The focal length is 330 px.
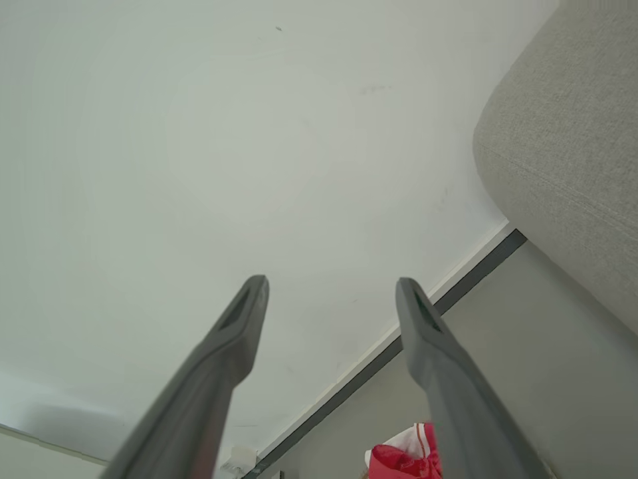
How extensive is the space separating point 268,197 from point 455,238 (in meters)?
0.38

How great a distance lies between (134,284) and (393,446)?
23.67 inches

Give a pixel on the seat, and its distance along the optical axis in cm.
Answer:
(629, 153), 19.9 cm

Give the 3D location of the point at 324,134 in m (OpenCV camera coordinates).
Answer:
(0.009, -0.175, 0.557)

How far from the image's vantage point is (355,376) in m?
0.83

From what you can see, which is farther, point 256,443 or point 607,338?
point 256,443

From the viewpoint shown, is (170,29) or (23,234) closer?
(170,29)

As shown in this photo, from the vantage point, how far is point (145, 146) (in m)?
0.57

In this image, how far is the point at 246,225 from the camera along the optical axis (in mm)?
634

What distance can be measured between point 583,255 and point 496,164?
0.15m

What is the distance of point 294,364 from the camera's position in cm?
81.6

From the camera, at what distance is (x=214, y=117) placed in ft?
1.79

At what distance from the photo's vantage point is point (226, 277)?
0.69 metres

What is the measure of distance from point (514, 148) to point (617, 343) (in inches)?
13.75

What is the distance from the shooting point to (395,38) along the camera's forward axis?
492 millimetres

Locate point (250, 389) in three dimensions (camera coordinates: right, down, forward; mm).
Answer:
(-188, 408, 858)

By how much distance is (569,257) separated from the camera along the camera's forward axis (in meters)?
0.28
